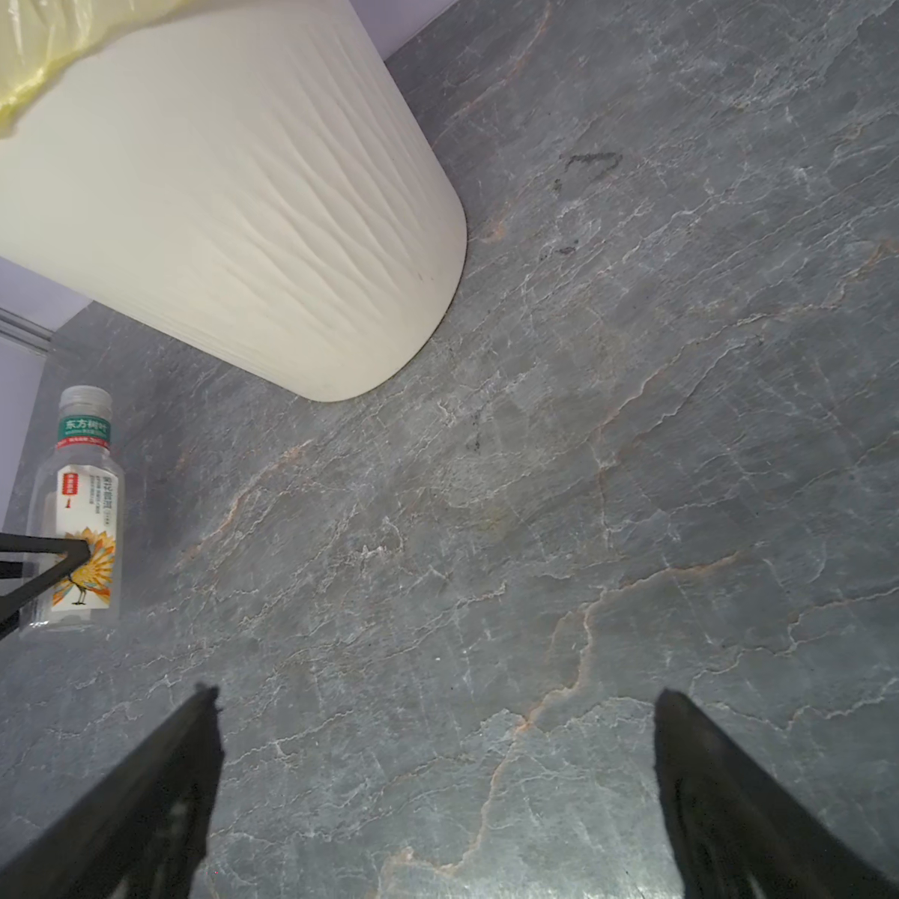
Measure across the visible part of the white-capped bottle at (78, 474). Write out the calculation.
Actual span ≈ 19.5 cm
Edges: (72, 626), (82, 385)
Apparent span = √((82 − 72)² + (626 − 385)²) = 241 px
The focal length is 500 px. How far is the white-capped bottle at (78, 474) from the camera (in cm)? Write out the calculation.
Depth = focal length × actual span / apparent span = 500 × 19.5 / 241 = 40.5 cm
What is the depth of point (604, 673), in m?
0.26
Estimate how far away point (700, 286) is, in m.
0.30
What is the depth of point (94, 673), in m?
0.49
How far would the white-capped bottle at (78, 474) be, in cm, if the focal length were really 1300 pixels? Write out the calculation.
Depth = focal length × actual span / apparent span = 1300 × 19.5 / 241 = 105.2 cm
